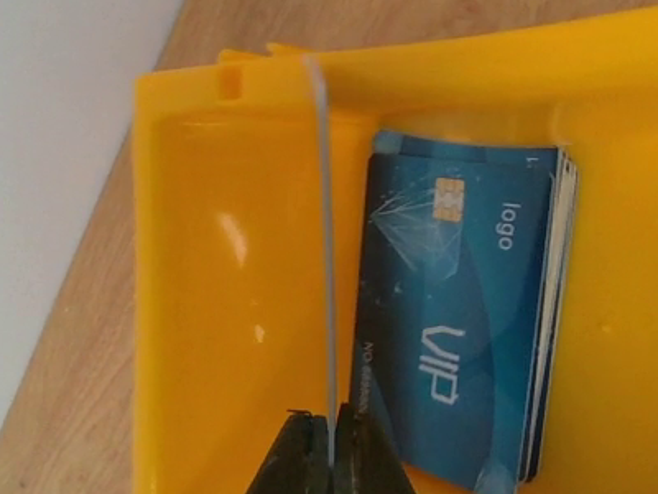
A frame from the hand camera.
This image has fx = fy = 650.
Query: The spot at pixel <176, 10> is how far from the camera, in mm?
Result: I'd say 257 mm.
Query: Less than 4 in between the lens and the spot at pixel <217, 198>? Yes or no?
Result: No.
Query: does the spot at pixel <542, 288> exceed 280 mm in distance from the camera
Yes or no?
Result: No.
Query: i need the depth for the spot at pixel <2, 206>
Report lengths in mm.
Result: Approximately 276 mm.
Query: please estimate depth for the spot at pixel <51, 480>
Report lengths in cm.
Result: Roughly 36.0 cm.
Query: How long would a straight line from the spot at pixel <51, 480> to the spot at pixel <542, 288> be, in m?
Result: 0.315 m or so.
